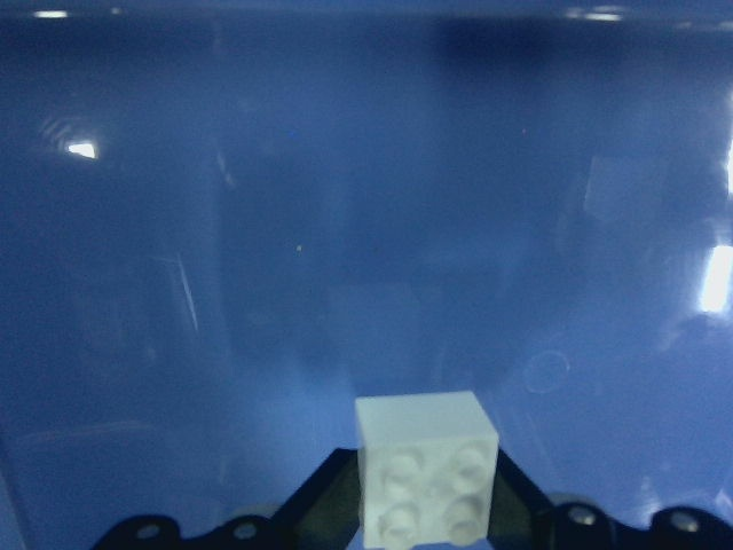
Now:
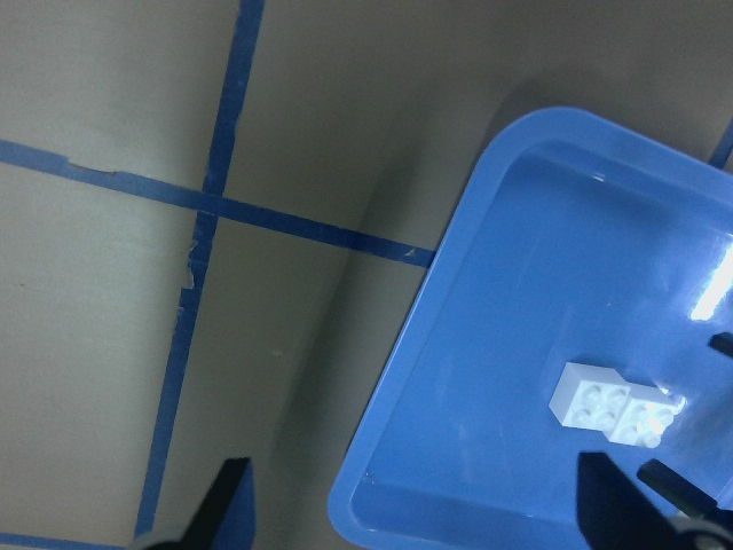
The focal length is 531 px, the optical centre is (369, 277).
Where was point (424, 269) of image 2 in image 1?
out of view
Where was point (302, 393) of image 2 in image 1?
out of view
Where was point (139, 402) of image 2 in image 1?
out of view
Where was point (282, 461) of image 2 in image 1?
out of view
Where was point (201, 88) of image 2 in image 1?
out of view
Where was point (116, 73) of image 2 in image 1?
out of view
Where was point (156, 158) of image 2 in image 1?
out of view
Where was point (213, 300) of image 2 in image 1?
out of view
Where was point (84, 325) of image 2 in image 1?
out of view
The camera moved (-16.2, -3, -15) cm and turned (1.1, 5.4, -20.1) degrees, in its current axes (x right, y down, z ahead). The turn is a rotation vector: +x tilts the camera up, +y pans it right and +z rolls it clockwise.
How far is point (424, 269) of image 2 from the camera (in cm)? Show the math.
Match in image 1: out of view, so can't triangulate
Estimated depth ≈ 27.9 cm
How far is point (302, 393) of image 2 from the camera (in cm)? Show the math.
Match in image 1: out of view, so can't triangulate
Estimated depth ≈ 30.1 cm
